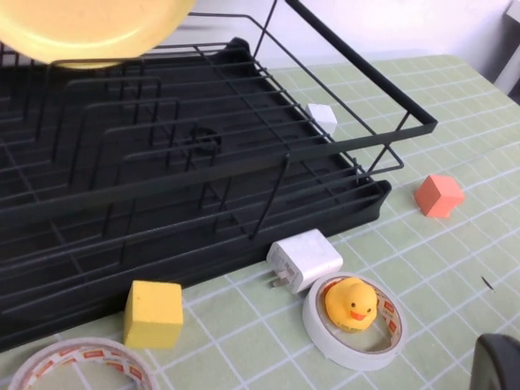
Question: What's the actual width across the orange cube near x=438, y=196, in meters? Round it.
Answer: I'd put it at 0.06 m.

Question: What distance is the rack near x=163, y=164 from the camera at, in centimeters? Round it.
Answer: Estimated at 55 cm.

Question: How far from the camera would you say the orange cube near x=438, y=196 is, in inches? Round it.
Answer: It's roughly 26 in from the lens.

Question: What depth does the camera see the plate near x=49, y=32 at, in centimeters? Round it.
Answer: Depth: 46 cm.

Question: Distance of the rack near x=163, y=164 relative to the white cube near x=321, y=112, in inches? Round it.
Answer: Close to 9 in.

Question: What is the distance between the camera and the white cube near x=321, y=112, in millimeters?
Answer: It's about 693 mm away.

